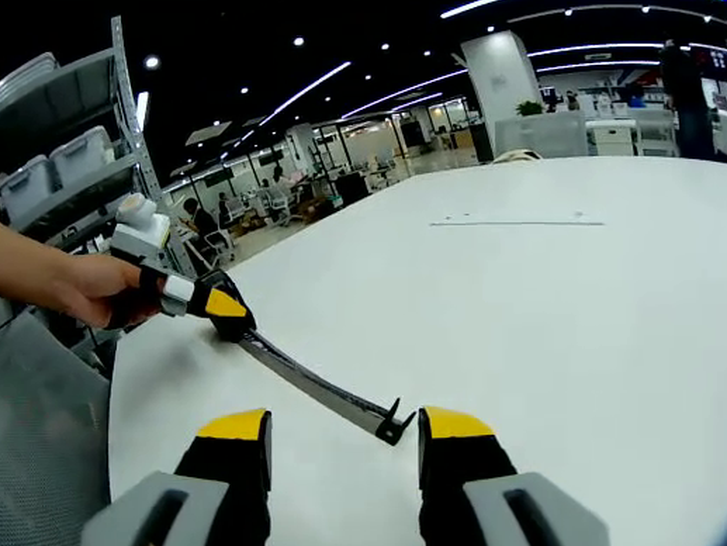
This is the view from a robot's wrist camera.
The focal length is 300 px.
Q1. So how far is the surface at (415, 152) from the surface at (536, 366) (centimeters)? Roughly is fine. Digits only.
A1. 542

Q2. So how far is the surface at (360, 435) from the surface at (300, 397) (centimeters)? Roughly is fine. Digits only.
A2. 7

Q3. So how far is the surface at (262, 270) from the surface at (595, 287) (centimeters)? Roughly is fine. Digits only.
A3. 57

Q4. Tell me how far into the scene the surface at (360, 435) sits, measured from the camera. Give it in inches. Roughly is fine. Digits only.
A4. 7

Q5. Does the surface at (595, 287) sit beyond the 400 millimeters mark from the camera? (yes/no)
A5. No.

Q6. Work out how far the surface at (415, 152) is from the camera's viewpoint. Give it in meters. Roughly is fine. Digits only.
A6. 5.03

